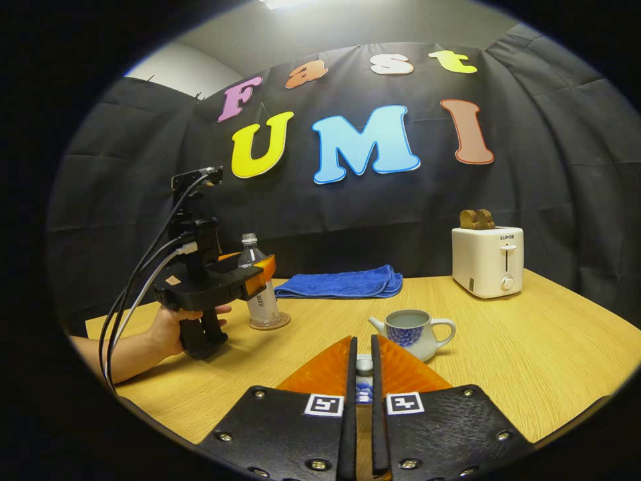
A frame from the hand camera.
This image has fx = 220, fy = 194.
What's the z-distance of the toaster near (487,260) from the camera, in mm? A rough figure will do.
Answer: 317
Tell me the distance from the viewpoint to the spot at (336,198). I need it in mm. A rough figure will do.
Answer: 666
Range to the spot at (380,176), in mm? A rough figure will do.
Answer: 612
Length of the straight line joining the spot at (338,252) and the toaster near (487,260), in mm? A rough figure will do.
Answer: 445
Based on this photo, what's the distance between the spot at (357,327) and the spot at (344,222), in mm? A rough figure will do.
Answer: 396
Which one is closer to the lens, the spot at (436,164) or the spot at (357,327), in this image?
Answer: spot at (357,327)
